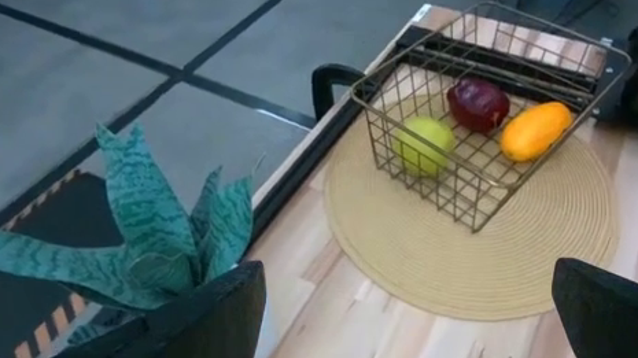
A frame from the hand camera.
Suppose the left side of the image were blacked out. Would the dark red apple near (478, 103) be hidden?
(a) yes
(b) no
Answer: b
Suppose the planner flips the frame vertically. Which side, right or left, holds the dark red apple near (478, 103)?
(a) left
(b) right
Answer: b
